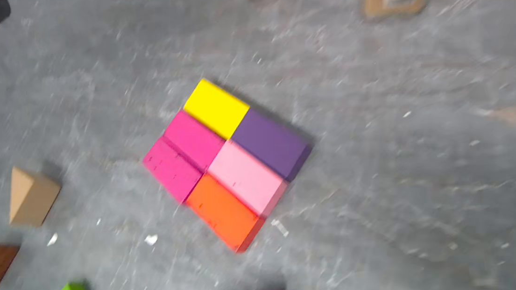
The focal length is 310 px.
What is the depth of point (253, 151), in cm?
24.8
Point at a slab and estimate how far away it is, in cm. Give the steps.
Position in the image: (266, 138)
Endpoints: (240, 122), (302, 164)
Span in the image = sqrt((302 - 240)^2 + (164 - 122)^2) = 75 px
True span ≈ 6.2 cm
Depth = focal length * true span / span in the image = 310 * 6.2 / 75 = 25.6 cm
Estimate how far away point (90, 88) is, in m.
0.356
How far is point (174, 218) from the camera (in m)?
0.268
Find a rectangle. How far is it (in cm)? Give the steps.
Position in the image: (241, 173)
Endpoints: (217, 155), (277, 202)
Span in the image = sqrt((277 - 217)^2 + (202 - 155)^2) = 76 px
True span ≈ 6.2 cm
Depth = focal length * true span / span in the image = 310 * 6.2 / 76 = 25.3 cm
